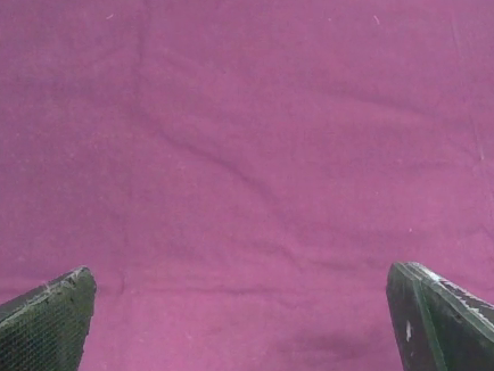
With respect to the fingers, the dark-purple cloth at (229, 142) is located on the left.
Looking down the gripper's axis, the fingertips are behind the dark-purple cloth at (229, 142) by 23 cm.
